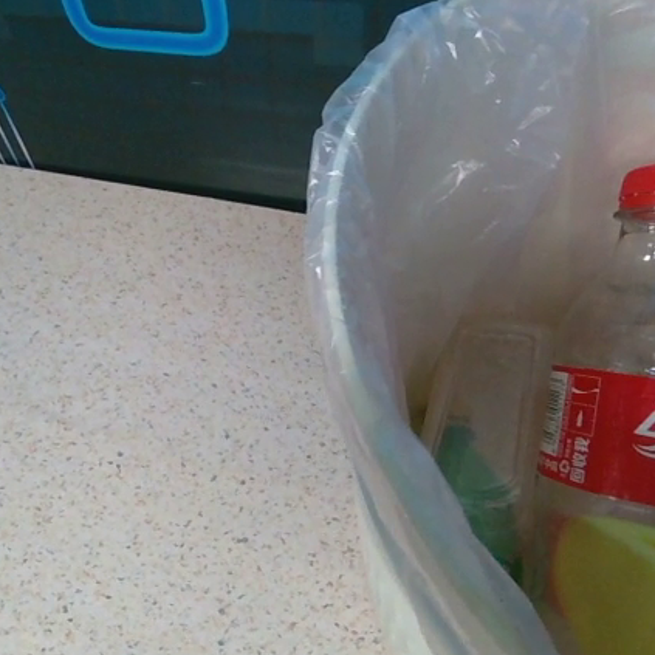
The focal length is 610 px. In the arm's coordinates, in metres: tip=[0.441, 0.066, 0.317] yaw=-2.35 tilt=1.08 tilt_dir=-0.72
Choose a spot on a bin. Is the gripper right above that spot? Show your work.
Bin: pixel (341, 257)
Where the gripper would land: below the image
Offset right in the image ≈ 0.019 m
Offset up in the image ≈ 0.063 m
Image right, in the arm's axes = (cos(yaw), sin(yaw)) = (cos(-2.35), sin(-2.35)) = (-0.703, -0.711)
Image up, in the arm's axes = (-sin(yaw), cos(yaw)) = (0.711, -0.703)
Move = offset right × image right + offset up × image up = 0.019 × (-0.703, -0.711) + 0.063 × (0.711, -0.703) = (0.031, -0.058) m
Goal = tip + move = (0.441, 0.066) + (0.031, -0.058) = (0.472, 0.008) m
Length of the move = √(0.031² + (-0.058)²) = 0.066 m
Lined up (within 0.02 m)? 0.066 ≥ 0.02, so no
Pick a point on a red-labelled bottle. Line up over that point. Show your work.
Red-labelled bottle: pixel (643, 414)
Where the gripper would land: below the image
Offset right in the image ≈ 0.131 m
Offset up in the image ≈ 0.073 m
Image right, in the arm's axes = (cos(yaw), sin(yaw)) = (cos(-2.35), sin(-2.35)) = (-0.703, -0.711)
Image up, in the arm's axes = (-sin(yaw), cos(yaw)) = (0.711, -0.703)
Move = offset right × image right + offset up × image up = 0.131 × (-0.703, -0.711) + 0.073 × (0.711, -0.703) = (-0.040, -0.144) m
Goal = tip + move = (0.441, 0.066) + (-0.040, -0.144) = (0.401, -0.078) m
Length of the move = √((-0.040)² + (-0.144)²) = 0.149 m
Lined up before moving (within 0.02 m)? 0.149 ≥ 0.02, so no
